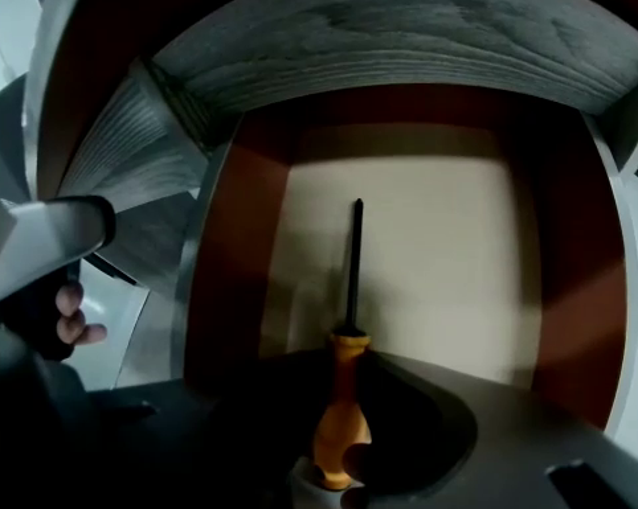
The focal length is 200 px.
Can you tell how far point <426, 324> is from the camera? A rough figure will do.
Depth: 95 millimeters.
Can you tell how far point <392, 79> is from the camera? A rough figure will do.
Depth: 65 millimeters.
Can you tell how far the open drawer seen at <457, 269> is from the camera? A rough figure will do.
Depth: 95 millimeters.
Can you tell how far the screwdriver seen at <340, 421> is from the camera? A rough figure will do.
Depth: 94 millimeters.
